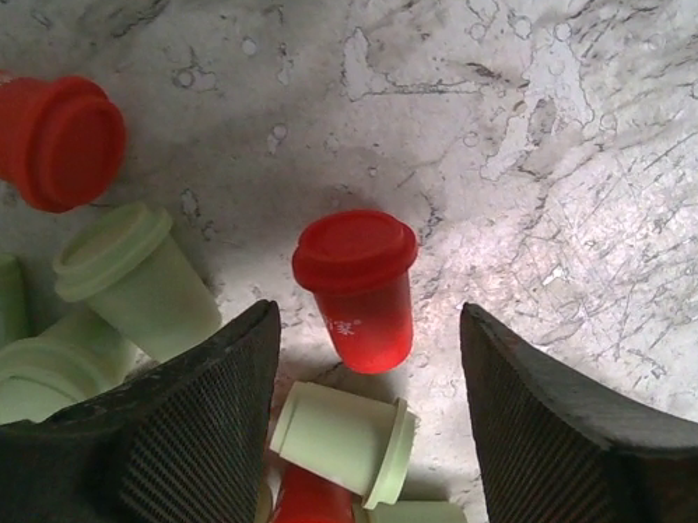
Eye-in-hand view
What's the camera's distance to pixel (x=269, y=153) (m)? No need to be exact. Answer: 0.17 m.
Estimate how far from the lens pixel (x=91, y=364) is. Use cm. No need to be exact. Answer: 15 cm.
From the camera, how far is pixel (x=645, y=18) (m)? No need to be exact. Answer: 0.15 m.
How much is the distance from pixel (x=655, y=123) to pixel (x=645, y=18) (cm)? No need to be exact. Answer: 3 cm.
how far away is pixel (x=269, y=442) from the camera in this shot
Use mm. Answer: 199 mm.
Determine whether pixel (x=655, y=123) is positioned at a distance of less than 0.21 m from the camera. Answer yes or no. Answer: Yes.
